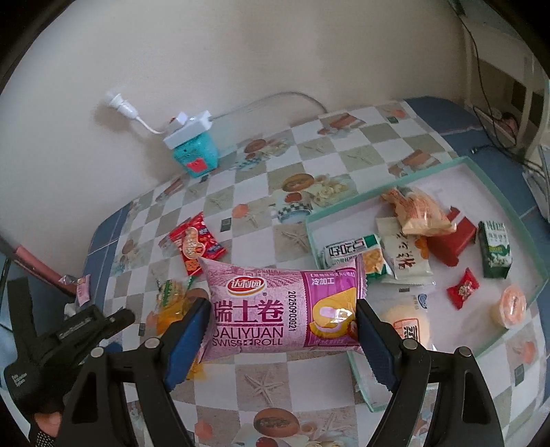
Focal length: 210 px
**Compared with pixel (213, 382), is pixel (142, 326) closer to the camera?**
No

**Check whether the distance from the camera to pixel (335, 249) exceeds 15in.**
No

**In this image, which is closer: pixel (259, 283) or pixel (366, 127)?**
pixel (259, 283)

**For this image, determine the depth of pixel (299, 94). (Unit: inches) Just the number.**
14.7

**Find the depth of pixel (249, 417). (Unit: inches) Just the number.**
7.0

